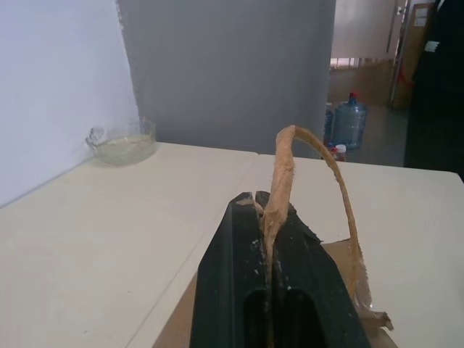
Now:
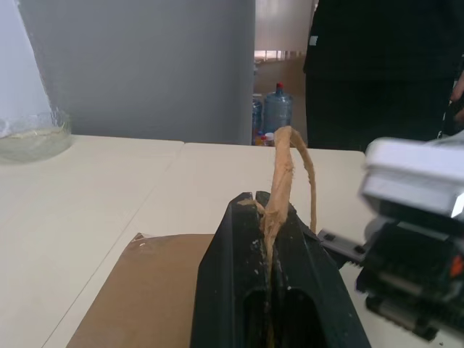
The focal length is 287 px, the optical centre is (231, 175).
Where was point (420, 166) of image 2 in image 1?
out of view
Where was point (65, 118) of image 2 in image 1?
[152, 127]
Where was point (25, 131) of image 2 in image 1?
[118, 138]
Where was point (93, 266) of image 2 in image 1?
[176, 266]
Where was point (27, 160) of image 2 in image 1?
[120, 164]
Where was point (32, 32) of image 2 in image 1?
[130, 52]
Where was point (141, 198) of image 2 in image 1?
[218, 206]
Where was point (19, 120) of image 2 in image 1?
[115, 128]
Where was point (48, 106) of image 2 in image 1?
[137, 115]
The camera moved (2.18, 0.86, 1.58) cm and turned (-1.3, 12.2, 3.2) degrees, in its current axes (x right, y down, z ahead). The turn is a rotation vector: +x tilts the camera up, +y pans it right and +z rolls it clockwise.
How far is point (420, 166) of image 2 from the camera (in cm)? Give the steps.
Same point in image 1: out of view, so can't triangulate
Depth by eye ~ 10.2 cm
